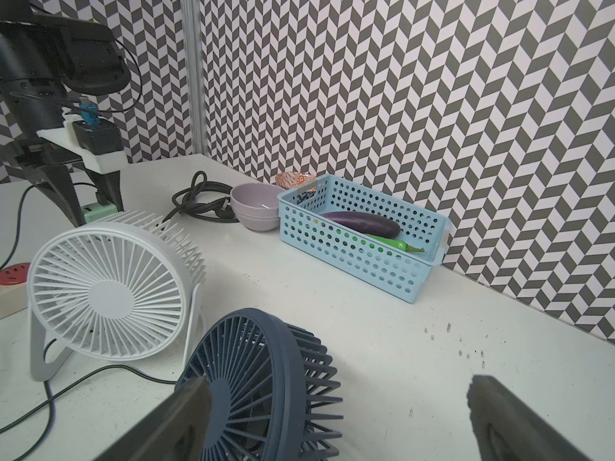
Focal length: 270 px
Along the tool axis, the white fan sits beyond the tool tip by 13 centimeters.
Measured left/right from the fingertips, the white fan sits 19 centimeters to the left.
